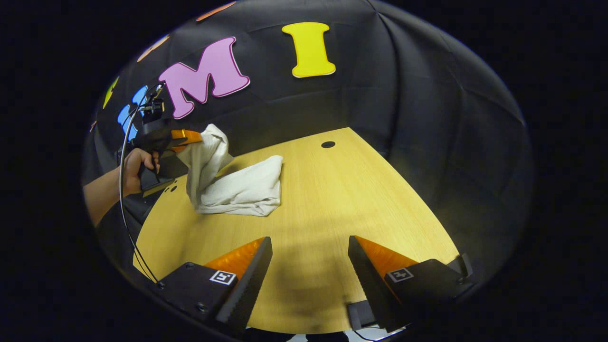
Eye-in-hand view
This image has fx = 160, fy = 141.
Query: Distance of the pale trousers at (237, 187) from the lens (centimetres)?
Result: 41.9
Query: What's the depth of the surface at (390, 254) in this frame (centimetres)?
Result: 9.3
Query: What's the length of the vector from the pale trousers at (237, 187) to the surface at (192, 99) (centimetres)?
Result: 44.9
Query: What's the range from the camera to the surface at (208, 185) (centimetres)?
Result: 46.3
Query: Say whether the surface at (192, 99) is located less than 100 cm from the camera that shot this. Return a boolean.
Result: True
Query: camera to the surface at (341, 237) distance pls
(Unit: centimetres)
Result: 26.2
